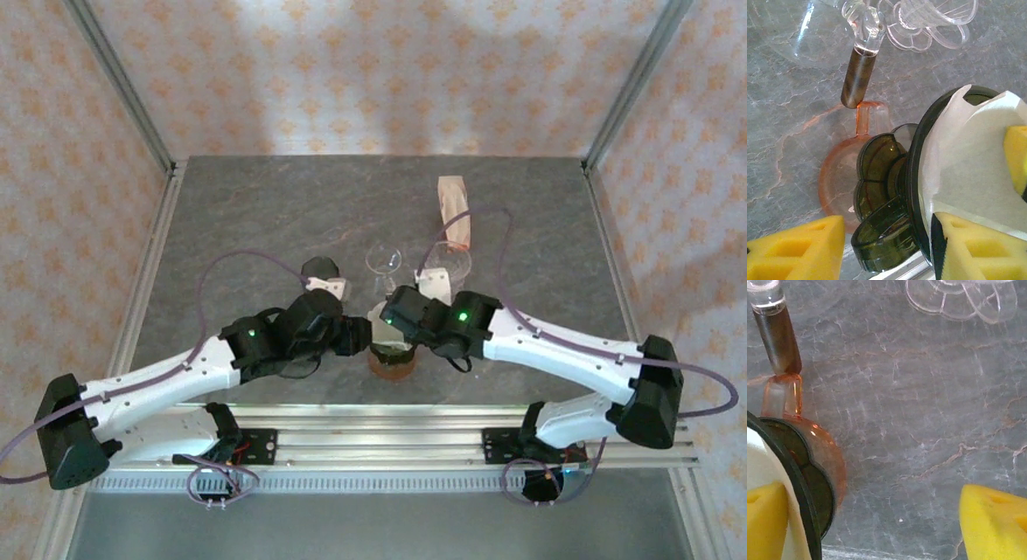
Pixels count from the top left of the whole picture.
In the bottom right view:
The Euclidean distance from the gripper fingertips to the brown handle at <778, 340> is 13.2 cm.
